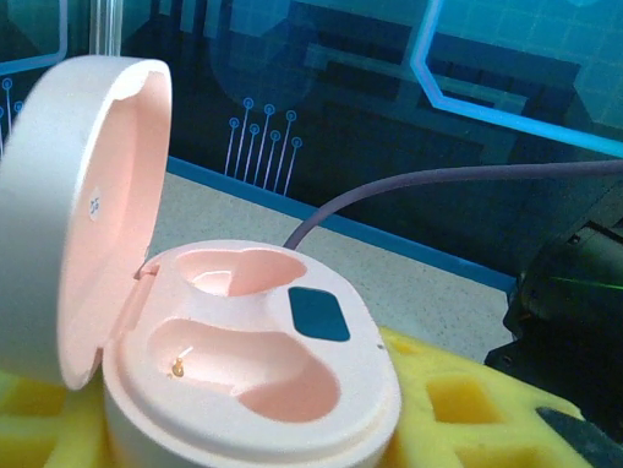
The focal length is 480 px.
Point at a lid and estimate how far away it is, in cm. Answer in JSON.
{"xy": [80, 172], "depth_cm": 4.4}
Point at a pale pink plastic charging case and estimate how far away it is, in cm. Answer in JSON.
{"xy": [333, 396], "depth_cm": 5.6}
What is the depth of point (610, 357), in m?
0.185
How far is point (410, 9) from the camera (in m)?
0.620
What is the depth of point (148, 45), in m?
0.801
